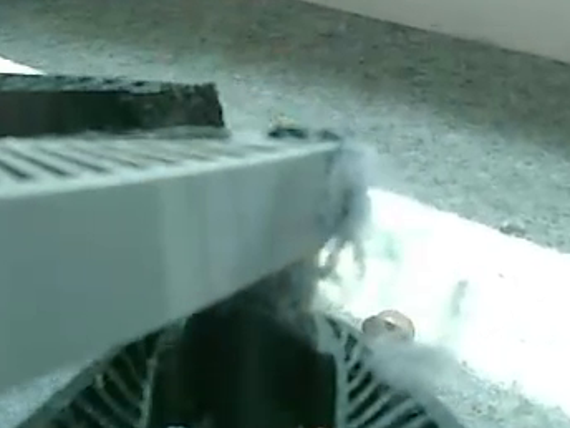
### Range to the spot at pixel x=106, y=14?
Measured from the camera, the spot at pixel x=106, y=14 is 53.1 cm away.

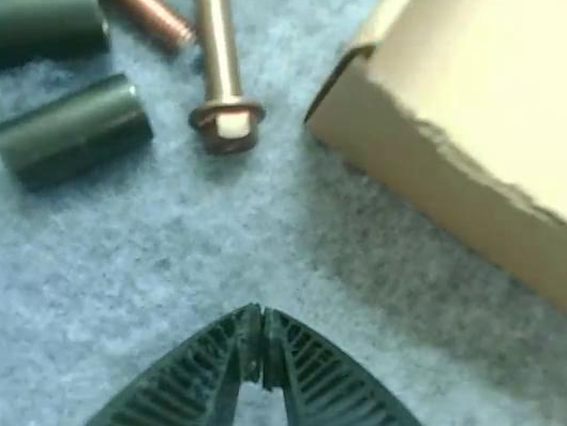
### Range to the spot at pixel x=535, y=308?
Measured from the camera, the spot at pixel x=535, y=308 is 15.1 cm away.

